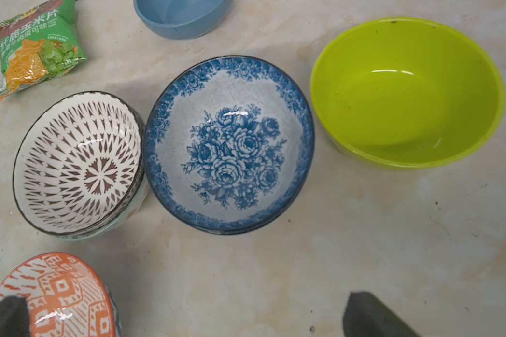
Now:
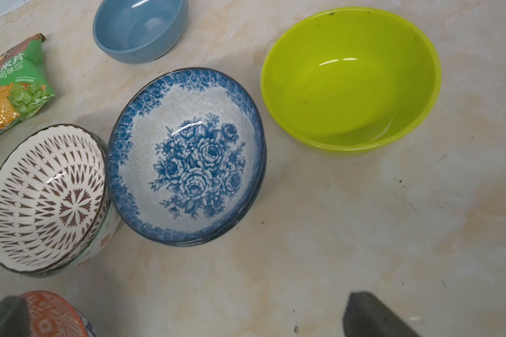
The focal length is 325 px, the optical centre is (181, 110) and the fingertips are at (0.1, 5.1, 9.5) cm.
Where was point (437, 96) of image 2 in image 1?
[496, 127]
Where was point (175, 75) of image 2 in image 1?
[225, 60]
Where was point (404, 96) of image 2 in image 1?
[456, 120]
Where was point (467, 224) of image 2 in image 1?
[499, 256]
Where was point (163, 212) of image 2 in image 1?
[194, 196]
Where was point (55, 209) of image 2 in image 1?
[80, 174]
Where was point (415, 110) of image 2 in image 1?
[471, 138]
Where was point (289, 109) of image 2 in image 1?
[331, 112]
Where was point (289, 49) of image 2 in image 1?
[342, 51]
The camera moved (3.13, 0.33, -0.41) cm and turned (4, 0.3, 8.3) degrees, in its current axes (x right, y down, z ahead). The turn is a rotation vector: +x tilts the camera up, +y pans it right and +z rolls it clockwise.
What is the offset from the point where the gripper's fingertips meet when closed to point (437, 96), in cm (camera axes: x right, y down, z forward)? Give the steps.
In image 1: (496, 127)
Lens distortion: small
Without the rotation = (496, 127) rotated by (-4, -0.3, -8.3) degrees = (494, 104)
Disparity in x = 494 - 437 = 57 px
Pixels from centre = 494 - 181 = 313 px
Depth = (focal length * move right - pixels from centre * move ahead) / disparity = (325 * 3.13 - 313 * (-0.41)) / 57 = (1017.25 - (-128.33)) / 57 = 1145.58 / 57 = 20.1 cm
Right of the camera = (x - centre x) * depth / focal length = (437 - 181) * 20.1 / 325 = 15.8 cm
Down from the camera = (y - centre y) * depth / focal length = (96 - 110) * 20.1 / 325 = -0.9 cm
Offset = (right, down, depth) - fingertips = (15.8, -0.9, 20.1) - (0.1, 5.1, 9.5) = (15.7, -6.0, 10.6) cm
Would closing now pinch that exact spot? no
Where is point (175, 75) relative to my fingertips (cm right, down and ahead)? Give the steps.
In image 1: (225, 60)
Lens distortion: small
Without the rotation = (225, 60) rotated by (-4, -0.3, -8.3) degrees = (217, 77)
Disparity in x = 217 - 175 = 42 px
Pixels from centre = 217 - 181 = 36 px
Depth = (focal length * move right - pixels from centre * move ahead) / disparity = (325 * 3.13 - 36 * (-0.41)) / 42 = (1017.25 - (-14.76)) / 42 = 1032.01 / 42 = 24.6 cm
Right of the camera = (x - centre x) * depth / focal length = (175 - 181) * 24.6 / 325 = -0.5 cm
Down from the camera = (y - centre y) * depth / focal length = (75 - 110) * 24.6 / 325 = -2.6 cm
Offset = (right, down, depth) - fingertips = (-0.5, -2.6, 24.6) - (0.1, 5.1, 9.5) = (-0.6, -7.7, 15.1) cm
Would closing now pinch that exact spot? no
